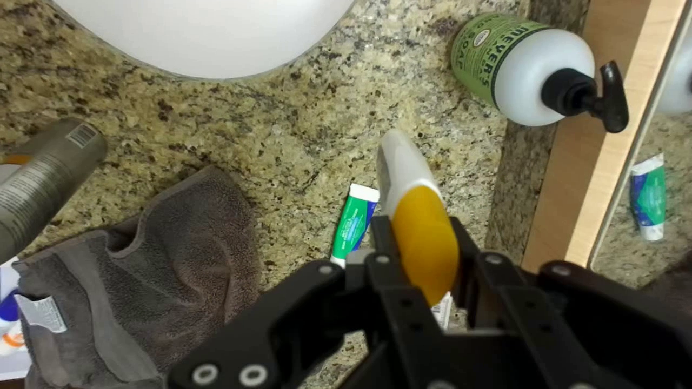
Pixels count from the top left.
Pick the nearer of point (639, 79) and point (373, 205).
Point (639, 79).
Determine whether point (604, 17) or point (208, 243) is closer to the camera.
Point (604, 17) is closest.
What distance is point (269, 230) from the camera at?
Close to 18.1 inches.
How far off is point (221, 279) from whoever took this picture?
About 17.8 inches from the camera.
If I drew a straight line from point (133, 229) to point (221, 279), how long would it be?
Approximately 4.2 inches.
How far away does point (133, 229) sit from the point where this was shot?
Estimated at 16.6 inches.
